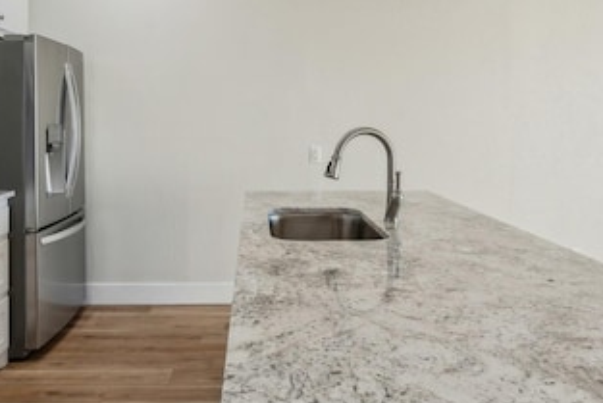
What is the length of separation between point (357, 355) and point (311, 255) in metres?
0.66

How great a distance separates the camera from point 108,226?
387cm

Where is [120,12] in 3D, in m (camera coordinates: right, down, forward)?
(-1.22, -1.26, 3.69)

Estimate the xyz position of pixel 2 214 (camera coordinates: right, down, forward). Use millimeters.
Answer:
(-1483, 61, 2814)

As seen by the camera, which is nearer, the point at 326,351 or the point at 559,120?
the point at 326,351

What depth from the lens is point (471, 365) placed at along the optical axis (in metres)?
0.87

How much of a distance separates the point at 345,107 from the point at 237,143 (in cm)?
77

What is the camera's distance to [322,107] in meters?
3.87

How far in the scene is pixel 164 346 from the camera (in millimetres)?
3282

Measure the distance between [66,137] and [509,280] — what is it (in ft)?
8.63

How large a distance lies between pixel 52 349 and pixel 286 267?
2.33m

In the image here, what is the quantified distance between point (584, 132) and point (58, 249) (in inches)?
136

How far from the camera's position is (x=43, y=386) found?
2790 millimetres

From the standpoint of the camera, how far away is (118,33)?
3700 mm

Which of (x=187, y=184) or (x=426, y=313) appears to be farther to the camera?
(x=187, y=184)

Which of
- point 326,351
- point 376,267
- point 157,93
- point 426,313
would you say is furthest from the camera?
point 157,93

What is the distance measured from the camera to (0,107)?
2.83m

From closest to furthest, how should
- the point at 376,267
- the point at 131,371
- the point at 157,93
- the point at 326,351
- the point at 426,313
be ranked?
the point at 326,351, the point at 426,313, the point at 376,267, the point at 131,371, the point at 157,93

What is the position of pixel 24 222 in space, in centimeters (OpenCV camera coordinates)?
(-142, 10, 292)

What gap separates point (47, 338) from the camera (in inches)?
125

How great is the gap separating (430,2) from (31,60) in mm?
2546

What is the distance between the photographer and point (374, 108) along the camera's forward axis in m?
3.89

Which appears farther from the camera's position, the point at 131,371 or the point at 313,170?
the point at 313,170
